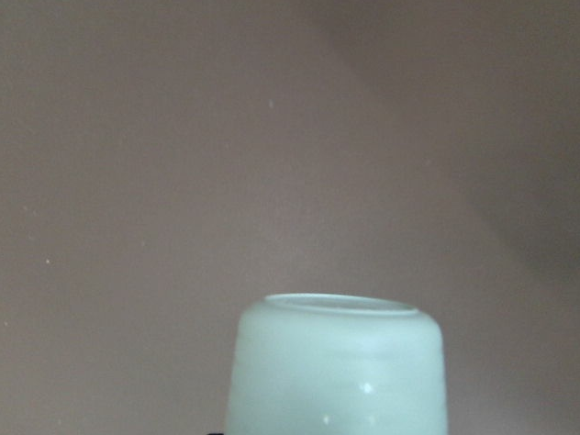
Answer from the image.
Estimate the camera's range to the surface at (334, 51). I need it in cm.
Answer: Approximately 14.4cm.
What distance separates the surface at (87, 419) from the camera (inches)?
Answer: About 13.4in.
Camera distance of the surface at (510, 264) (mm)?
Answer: I'd say 211mm.
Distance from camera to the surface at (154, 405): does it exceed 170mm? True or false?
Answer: true
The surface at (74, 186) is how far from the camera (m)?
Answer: The camera is 0.210m from the surface at (74, 186).
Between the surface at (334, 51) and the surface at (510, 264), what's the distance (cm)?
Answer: approx 14.0cm
